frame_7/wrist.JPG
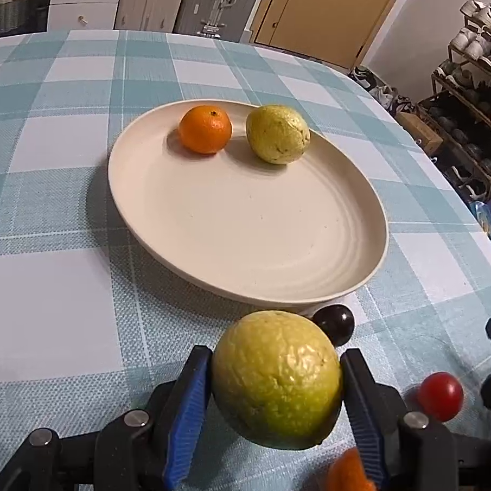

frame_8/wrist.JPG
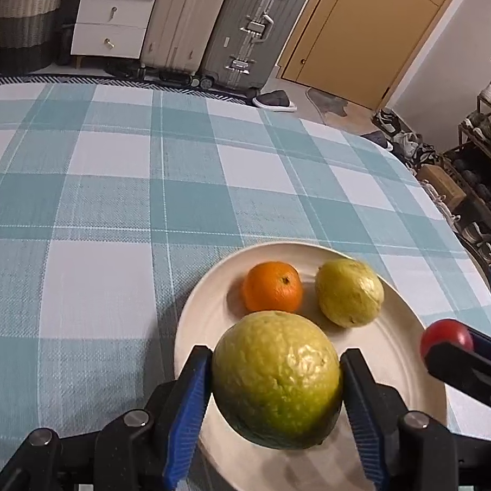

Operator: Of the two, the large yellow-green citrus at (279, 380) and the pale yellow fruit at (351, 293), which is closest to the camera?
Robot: large yellow-green citrus
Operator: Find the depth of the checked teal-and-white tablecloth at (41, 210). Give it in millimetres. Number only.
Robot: 202
